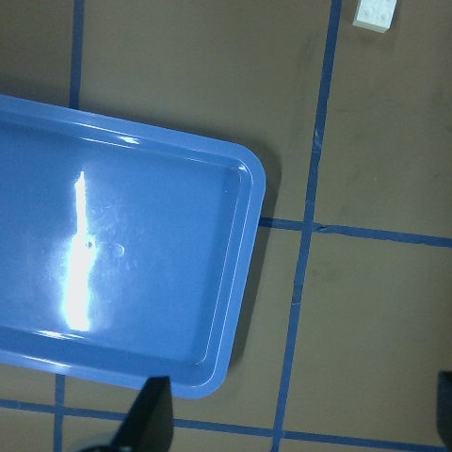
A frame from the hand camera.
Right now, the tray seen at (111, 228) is 34.6 centimetres from the gripper tips.
